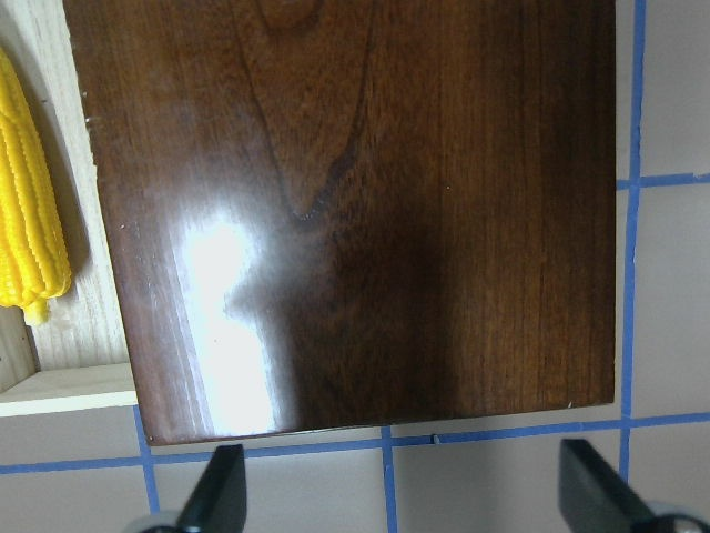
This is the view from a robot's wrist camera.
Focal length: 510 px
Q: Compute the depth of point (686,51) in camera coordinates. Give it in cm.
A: around 44.9 centimeters
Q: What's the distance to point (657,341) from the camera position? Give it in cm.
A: around 50.0 centimeters
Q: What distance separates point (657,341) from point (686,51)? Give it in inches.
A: around 10.5 inches
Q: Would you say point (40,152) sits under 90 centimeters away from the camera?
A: yes
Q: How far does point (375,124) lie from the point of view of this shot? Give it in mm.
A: around 248 millimeters
